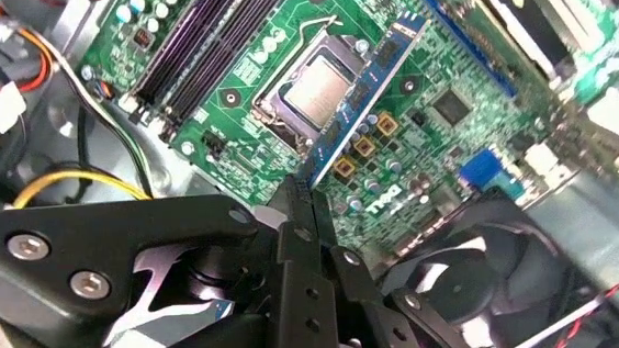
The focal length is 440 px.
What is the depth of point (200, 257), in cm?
11.1
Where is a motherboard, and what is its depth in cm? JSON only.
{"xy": [411, 92], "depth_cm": 25.9}
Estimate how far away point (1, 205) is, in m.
0.298
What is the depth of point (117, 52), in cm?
25.0
